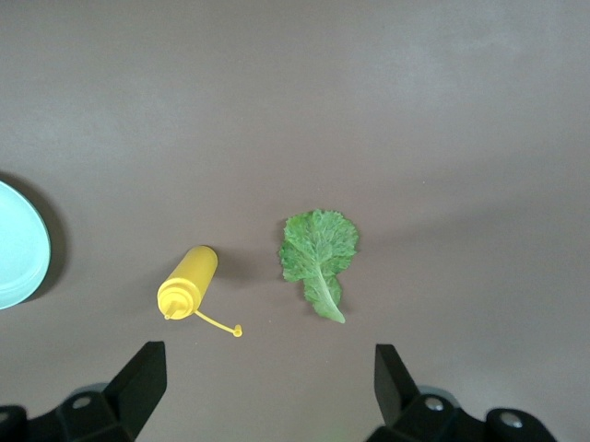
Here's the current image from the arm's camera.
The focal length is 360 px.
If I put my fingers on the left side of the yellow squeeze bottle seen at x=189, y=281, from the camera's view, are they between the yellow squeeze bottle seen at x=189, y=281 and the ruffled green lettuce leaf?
no
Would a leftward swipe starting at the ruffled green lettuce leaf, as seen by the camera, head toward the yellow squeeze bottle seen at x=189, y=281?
yes
